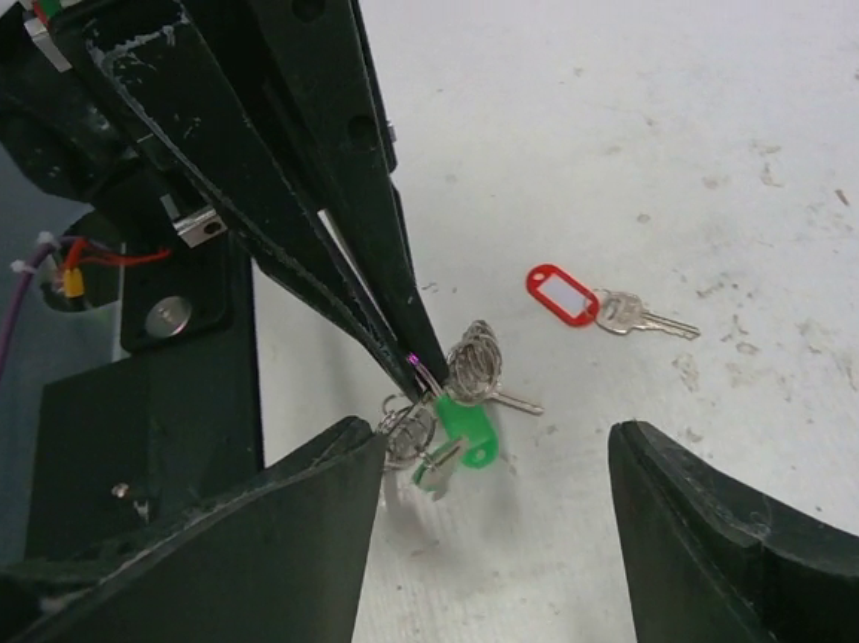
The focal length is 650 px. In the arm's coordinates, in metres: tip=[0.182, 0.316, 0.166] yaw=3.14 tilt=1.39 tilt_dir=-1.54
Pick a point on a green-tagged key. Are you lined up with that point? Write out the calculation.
Green-tagged key: pixel (460, 420)
Going straight down, the gripper lands at: (563, 573)
Error right in the image ≈ -0.026 m
Error up in the image ≈ 0.036 m
Image right, in the arm's axes = (cos(yaw), sin(yaw)) = (cos(3.14), sin(3.14)) = (-1.000, 0.002)
Image up, in the arm's axes = (-sin(yaw), cos(yaw)) = (-0.002, -1.000)
Move = error right × image right + error up × image up = -0.026 × (-1.000, 0.002) + 0.036 × (-0.002, -1.000) = (0.026, -0.036) m
Goal = tip + move = (0.182, 0.316) + (0.026, -0.036) = (0.208, 0.280) m
Distance to move = √(0.026² + (-0.036)²) = 0.044 m
Lined up (within 0.02 m)? 0.044 ≥ 0.02, so no
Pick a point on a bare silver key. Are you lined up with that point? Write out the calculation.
Bare silver key: pixel (627, 316)
Going straight down, the gripper lands at: (563, 573)
Error right in the image ≈ 0.041 m
Error up in the image ≈ 0.132 m
Image right, in the arm's axes = (cos(yaw), sin(yaw)) = (cos(3.14), sin(3.14)) = (-1.000, 0.002)
Image up, in the arm's axes = (-sin(yaw), cos(yaw)) = (-0.002, -1.000)
Move = error right × image right + error up × image up = 0.041 × (-1.000, 0.002) + 0.132 × (-0.002, -1.000) = (-0.041, -0.132) m
Goal = tip + move = (0.182, 0.316) + (-0.041, -0.132) = (0.141, 0.184) m
Distance to move = √((-0.041)² + (-0.132)²) = 0.138 m
Lined up (within 0.02 m)? 0.138 ≥ 0.02, so no
